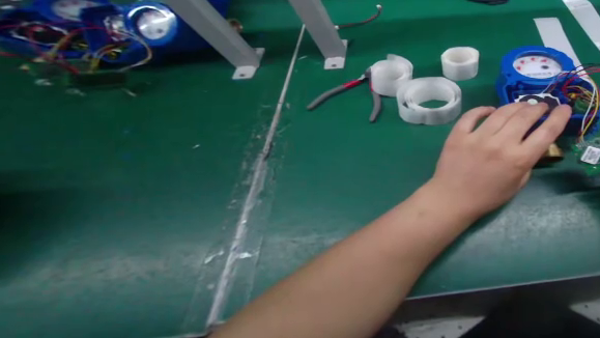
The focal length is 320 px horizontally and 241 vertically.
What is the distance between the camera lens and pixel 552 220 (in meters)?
0.29

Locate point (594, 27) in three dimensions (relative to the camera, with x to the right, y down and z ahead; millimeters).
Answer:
(459, -298, 356)

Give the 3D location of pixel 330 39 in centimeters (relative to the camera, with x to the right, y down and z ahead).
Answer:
(2.9, -25.2, 48.1)

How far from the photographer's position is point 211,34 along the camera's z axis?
1.641ft

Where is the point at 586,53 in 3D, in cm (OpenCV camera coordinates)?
(41.1, -21.9, 34.3)

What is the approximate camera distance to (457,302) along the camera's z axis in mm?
441

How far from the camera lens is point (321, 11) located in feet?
1.43

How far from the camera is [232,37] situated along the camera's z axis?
0.52m

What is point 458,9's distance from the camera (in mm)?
492

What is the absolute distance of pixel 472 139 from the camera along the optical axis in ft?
0.83

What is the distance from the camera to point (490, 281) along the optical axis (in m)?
0.30

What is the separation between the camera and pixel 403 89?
38.9 cm

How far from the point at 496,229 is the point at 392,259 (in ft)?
0.39

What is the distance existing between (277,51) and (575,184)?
0.54m
